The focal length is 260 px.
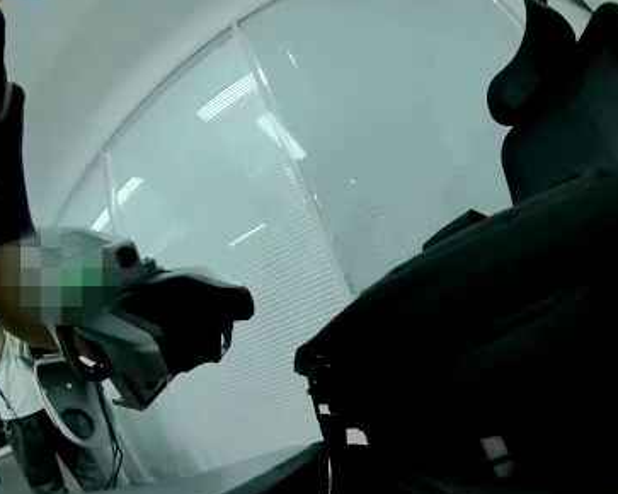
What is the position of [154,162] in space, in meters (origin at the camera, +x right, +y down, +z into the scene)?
(-0.910, -0.531, 1.463)

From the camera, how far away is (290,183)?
111.0 cm

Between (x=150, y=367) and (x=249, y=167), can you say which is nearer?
(x=150, y=367)

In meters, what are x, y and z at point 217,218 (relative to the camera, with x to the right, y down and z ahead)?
(-0.432, -0.141, 1.226)

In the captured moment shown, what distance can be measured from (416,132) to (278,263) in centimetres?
75.5

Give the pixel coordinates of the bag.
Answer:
(535,322)

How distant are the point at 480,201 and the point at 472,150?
20.1 centimetres

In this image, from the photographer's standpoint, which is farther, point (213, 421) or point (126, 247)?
point (213, 421)

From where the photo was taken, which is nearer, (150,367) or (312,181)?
(150,367)

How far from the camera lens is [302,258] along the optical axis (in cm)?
105.0

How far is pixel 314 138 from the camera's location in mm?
1098

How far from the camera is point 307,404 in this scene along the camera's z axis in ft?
3.148

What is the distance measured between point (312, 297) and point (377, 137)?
2.243 feet

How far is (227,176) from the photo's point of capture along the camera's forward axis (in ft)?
4.051

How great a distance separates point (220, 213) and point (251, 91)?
0.632m

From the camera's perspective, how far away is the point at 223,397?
1.111 metres

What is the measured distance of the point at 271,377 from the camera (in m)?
1.033

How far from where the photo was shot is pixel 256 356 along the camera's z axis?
1.071m
